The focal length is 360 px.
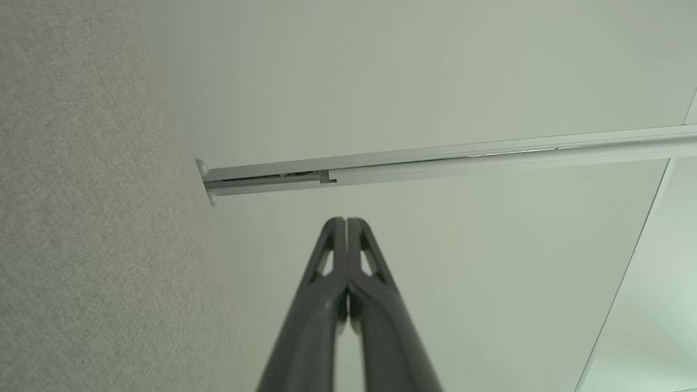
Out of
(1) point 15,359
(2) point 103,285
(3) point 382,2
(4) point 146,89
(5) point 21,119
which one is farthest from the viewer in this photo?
(3) point 382,2

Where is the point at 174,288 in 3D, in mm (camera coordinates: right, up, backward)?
(-141, -75, -294)

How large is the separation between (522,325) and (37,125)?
3.770 feet

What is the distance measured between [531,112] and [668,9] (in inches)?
11.31

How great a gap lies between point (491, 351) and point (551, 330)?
18.5cm

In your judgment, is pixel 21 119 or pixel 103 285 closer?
pixel 21 119

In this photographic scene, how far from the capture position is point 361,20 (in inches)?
24.23

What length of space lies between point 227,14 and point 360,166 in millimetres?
365

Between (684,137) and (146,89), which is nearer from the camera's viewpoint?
(146,89)

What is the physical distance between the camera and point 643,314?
100.2 cm

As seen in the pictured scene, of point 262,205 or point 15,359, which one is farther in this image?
point 262,205

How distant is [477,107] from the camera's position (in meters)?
0.70

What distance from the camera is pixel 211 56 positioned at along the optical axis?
635 millimetres

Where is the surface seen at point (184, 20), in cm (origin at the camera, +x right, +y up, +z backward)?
(-27.2, 29.4, -60.4)

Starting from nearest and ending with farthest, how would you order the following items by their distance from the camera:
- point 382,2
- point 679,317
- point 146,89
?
point 146,89, point 382,2, point 679,317

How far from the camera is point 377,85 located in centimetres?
67.3

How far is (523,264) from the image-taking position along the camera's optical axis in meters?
0.91

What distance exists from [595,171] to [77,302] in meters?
0.92

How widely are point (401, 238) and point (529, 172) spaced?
1.045 ft

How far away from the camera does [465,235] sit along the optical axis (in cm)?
85.6

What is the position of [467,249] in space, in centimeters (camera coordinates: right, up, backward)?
(29.4, -13.1, -87.9)

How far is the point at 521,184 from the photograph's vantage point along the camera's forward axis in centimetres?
79.5

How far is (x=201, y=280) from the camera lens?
35.3cm
